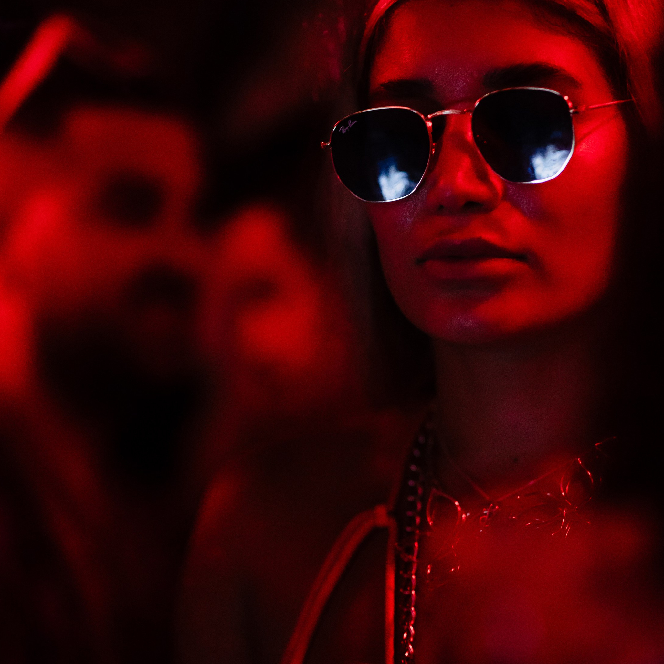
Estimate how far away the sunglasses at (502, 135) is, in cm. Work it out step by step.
Endpoints: (329, 139), (630, 100)
Physical size ≈ 15.1 cm
Apparent size = sqrt((630 - 329)^2 + (139 - 100)^2) = 304 px
Focal length ≈ 2920 px
Distance = focal length * physical size / apparent size = 2920 * 15.1 / 304 = 145.0 cm
